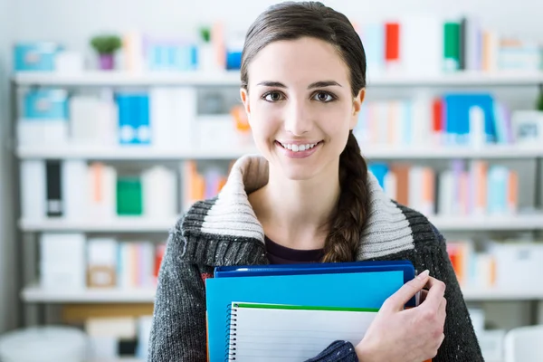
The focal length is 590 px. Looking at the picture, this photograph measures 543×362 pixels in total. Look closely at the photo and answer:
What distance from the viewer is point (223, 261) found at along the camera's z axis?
116 cm

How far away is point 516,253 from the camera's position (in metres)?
3.27

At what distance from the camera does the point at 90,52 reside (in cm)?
359

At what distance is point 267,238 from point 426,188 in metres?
2.21

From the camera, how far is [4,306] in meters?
3.45

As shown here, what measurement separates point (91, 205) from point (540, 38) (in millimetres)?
2836

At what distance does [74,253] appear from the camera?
3.27 m

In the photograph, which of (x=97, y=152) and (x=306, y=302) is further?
(x=97, y=152)

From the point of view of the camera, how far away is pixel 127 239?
12.1 ft

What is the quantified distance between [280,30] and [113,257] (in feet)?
8.13

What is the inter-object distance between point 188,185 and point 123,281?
665 millimetres

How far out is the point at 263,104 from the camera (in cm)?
113

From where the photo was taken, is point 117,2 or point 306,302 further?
point 117,2

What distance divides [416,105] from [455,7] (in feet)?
2.61

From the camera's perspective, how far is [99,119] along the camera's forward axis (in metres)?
3.24

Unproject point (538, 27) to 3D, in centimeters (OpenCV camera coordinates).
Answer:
(163, -93, 358)

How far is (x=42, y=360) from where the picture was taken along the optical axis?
9.68 ft

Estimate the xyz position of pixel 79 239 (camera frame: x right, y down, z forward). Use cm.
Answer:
(-107, 32, 327)

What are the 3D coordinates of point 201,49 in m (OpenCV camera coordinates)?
(-0.39, -0.73, 3.24)

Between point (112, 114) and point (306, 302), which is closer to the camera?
point (306, 302)

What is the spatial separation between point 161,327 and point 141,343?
2.37 metres
